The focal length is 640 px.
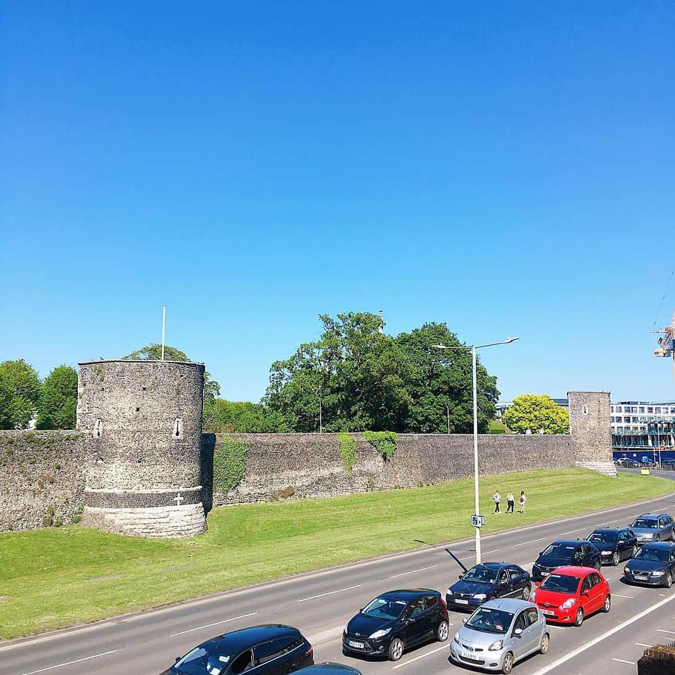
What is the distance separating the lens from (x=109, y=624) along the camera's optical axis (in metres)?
21.9

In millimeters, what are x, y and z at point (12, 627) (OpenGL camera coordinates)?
(-10829, -9662, -21281)

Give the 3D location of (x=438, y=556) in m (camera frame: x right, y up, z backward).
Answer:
(5.25, -11.38, -33.16)

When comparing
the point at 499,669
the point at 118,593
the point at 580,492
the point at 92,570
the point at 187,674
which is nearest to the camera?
the point at 187,674

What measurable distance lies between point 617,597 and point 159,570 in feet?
65.7

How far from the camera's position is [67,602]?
80.5 ft

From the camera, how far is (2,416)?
7725cm

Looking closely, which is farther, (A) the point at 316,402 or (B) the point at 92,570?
(A) the point at 316,402

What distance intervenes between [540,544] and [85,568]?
79.1 feet

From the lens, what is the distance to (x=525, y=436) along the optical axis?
7644 cm

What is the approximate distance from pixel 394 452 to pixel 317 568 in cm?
2926

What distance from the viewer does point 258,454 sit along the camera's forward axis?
47.7 m

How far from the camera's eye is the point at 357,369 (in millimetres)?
70250

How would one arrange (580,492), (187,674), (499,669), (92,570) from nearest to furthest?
(187,674) < (499,669) < (92,570) < (580,492)

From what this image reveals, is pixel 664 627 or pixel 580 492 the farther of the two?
pixel 580 492

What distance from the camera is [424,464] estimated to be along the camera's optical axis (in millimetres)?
62125

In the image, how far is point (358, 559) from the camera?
107 ft

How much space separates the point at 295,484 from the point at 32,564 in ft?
73.7

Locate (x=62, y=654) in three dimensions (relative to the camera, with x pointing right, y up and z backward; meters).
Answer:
(-8.03, -9.23, -18.61)

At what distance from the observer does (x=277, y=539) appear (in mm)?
39312

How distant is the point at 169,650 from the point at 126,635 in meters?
2.64

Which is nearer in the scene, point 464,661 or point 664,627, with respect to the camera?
point 464,661

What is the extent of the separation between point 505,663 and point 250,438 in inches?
1295
